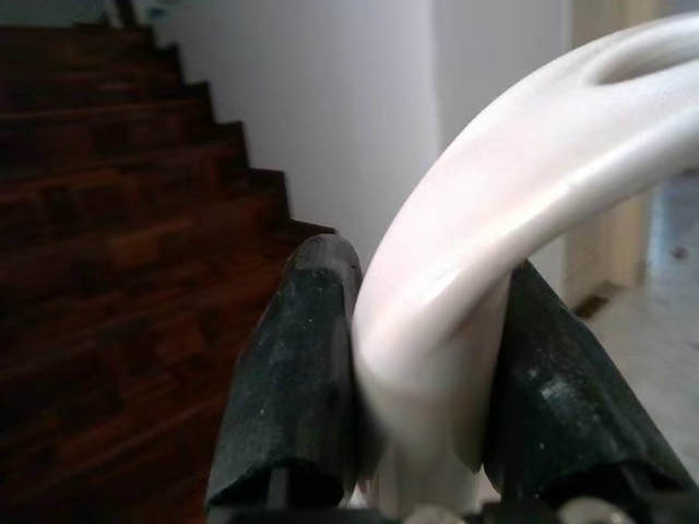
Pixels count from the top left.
What's the 3D distance the point at (443, 485) to the point at (329, 282)? 0.035 m
Checking: how far is the point at (626, 163) from my camera right now? 0.068 m
Estimate depth: the point at (468, 483). 0.066 m
From this vantage point, how far off is the point at (407, 16)? 0.838 m
